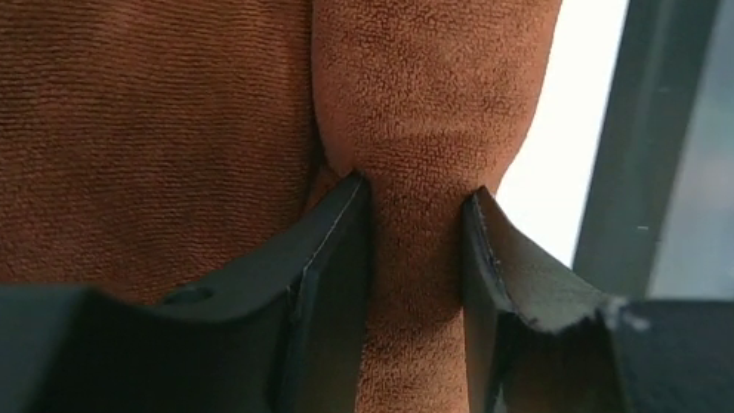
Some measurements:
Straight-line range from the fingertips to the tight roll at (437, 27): 1.8 in.
